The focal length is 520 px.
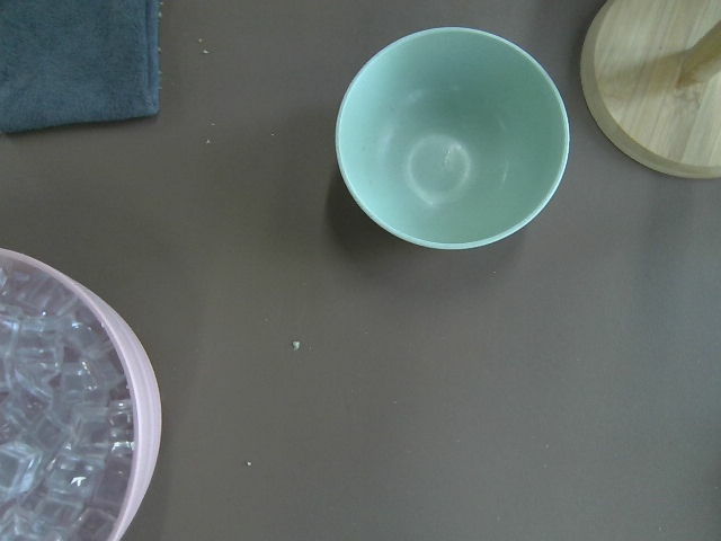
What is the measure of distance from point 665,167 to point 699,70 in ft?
0.21

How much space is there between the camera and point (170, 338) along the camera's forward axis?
1.162 feet

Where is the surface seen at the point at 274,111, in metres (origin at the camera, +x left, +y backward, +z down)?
(0.062, -0.371, -0.113)

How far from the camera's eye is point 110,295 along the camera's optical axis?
1.182 feet

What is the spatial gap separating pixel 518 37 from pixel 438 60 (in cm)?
8.5

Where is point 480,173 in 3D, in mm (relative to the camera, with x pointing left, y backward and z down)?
(-78, -344, -63)

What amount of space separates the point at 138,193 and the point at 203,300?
91 millimetres

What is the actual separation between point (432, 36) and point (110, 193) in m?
0.24

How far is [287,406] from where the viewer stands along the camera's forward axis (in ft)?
1.13

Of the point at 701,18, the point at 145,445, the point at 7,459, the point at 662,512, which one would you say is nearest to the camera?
the point at 145,445

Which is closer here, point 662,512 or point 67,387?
point 67,387

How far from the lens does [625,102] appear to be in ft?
1.14

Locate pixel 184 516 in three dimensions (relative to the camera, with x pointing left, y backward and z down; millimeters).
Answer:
(116, -339, 162)

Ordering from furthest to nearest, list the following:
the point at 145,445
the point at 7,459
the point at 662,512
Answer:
the point at 662,512 → the point at 7,459 → the point at 145,445

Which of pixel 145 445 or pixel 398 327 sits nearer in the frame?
pixel 145 445

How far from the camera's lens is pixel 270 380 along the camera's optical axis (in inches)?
13.66

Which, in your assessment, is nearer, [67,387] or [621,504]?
[67,387]

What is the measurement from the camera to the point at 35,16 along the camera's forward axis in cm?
38.1

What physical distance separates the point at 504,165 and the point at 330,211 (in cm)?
11.9

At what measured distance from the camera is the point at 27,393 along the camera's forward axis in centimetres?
30.7

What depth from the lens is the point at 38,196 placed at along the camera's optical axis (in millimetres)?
372

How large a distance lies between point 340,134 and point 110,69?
0.19 metres

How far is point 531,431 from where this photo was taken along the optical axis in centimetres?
33.4
